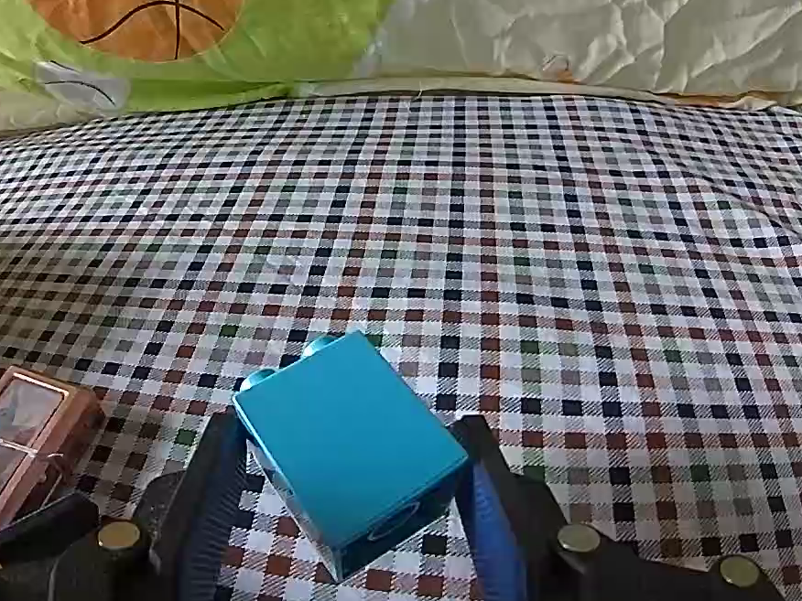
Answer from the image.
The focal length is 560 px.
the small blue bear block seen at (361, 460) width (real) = 3.2 cm
